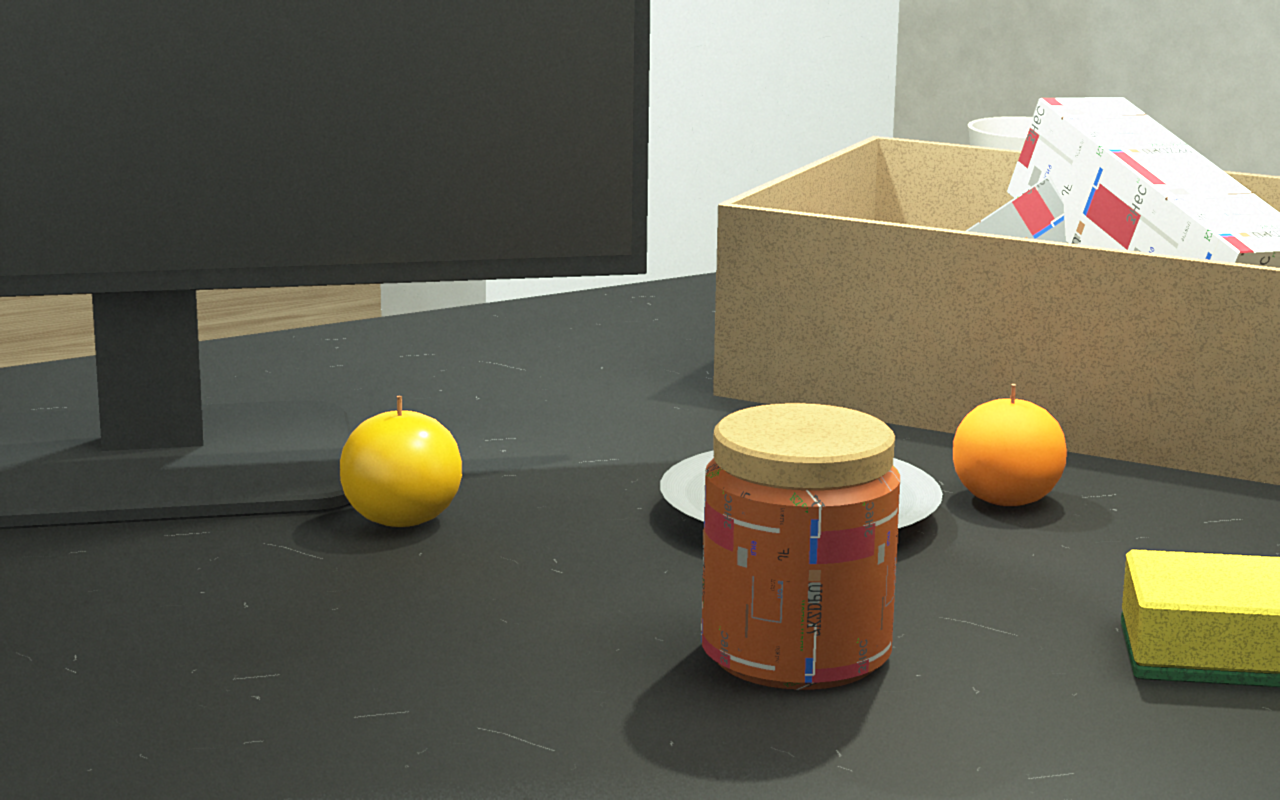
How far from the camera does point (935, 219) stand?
5.009ft

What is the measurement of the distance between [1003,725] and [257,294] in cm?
369.6

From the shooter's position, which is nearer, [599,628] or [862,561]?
[862,561]

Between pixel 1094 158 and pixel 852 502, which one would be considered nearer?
pixel 852 502

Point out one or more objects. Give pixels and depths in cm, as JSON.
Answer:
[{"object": "jar", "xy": [800, 545], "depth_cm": 91.7}]

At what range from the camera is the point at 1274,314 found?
1.181 meters

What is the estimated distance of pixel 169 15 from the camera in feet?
3.717

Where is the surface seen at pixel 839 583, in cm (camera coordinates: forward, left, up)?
(92.5, -8.4, -7.8)

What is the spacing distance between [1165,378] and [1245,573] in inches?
10.01

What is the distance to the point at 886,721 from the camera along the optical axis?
3.001ft

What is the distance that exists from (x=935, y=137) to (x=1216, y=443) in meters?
3.437

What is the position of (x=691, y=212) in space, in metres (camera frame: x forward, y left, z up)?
(2.612, -0.061, 0.224)

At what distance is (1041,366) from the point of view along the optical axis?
1.249 meters

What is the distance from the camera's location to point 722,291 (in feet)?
4.362

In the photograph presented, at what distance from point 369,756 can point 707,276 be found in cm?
81.1

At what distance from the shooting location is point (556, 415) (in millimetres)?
1308

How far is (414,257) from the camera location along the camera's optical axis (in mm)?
1196

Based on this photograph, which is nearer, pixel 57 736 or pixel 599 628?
pixel 57 736
